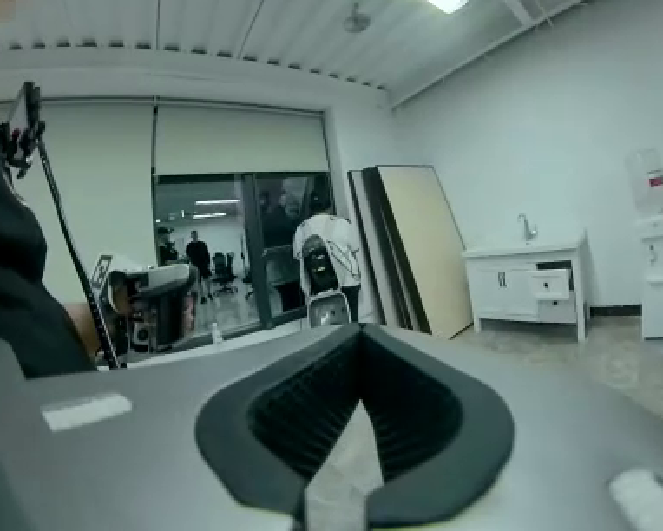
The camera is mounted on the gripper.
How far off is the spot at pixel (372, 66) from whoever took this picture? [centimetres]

about 230.8 centimetres

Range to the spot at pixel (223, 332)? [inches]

about 95.3 inches

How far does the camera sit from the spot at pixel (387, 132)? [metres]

about 2.993 metres

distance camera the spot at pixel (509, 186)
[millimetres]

about 2158 millimetres

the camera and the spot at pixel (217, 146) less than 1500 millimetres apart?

no

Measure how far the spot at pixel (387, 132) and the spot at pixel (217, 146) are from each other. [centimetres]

about 205.9 centimetres

